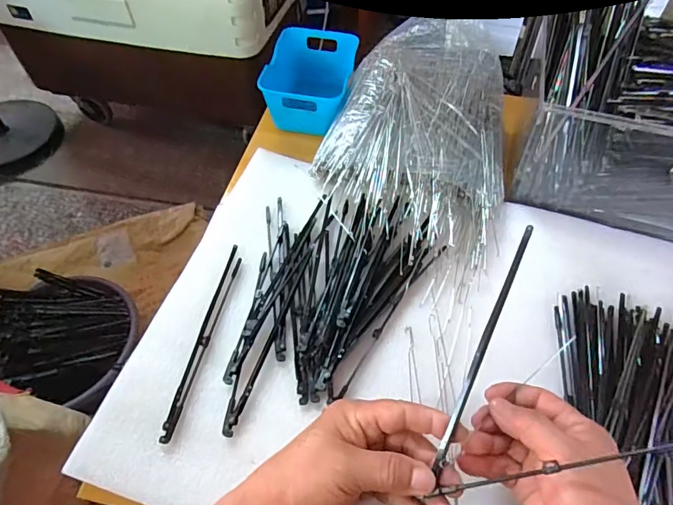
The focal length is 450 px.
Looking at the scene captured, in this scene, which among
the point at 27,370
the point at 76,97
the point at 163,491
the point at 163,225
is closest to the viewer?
the point at 163,491

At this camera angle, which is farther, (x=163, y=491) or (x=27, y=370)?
(x=27, y=370)

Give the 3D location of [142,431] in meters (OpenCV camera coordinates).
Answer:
(-0.151, 0.139, 0.347)

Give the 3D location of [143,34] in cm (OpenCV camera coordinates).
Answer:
(-42.9, -48.4, 99.4)

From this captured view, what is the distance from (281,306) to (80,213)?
978mm

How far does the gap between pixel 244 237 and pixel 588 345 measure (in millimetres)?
338

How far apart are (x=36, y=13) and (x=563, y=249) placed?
49.24 inches

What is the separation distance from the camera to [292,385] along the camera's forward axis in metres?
0.378

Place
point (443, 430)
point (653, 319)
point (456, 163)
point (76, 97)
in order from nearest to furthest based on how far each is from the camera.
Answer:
point (443, 430), point (653, 319), point (456, 163), point (76, 97)

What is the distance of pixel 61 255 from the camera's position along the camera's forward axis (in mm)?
1039

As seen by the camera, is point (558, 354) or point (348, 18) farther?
point (348, 18)

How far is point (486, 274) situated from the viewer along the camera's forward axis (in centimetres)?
44.8

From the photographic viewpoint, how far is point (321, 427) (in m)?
0.295

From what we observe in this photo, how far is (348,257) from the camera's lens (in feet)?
1.443

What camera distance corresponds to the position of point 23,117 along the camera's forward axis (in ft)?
4.214

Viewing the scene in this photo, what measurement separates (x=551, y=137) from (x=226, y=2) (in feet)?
2.411

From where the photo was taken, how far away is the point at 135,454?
34.0 centimetres

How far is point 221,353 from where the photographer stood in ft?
1.270

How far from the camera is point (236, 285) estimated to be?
429mm

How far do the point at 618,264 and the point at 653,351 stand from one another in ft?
0.345

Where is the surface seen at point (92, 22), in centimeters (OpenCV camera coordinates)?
(-57.4, -54.2, 105.3)

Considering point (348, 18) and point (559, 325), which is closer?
point (559, 325)

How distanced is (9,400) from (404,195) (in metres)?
0.588
